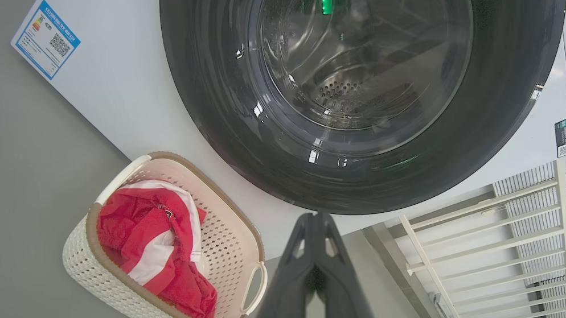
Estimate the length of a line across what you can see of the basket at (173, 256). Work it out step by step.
Real size ~ 25.7 cm
Opposite edges: (128, 316), (222, 192)
Size in the image = sqrt((222 - 128)**2 + (316 - 192)**2) = 156 px
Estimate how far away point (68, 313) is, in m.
0.391
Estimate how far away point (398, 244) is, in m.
1.987
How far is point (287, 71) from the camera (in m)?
0.446
